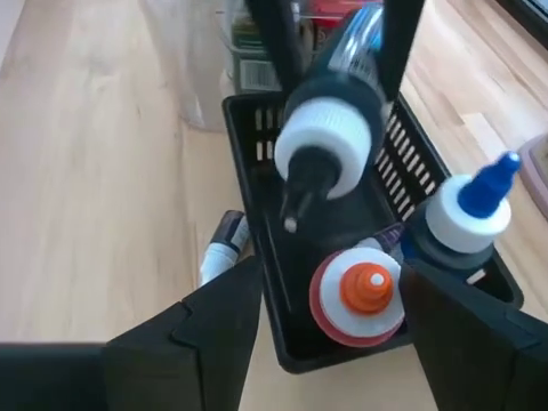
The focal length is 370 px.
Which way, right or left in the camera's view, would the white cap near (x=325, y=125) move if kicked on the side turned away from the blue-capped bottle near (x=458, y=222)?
right

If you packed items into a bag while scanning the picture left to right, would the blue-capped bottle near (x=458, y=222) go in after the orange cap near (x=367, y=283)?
yes

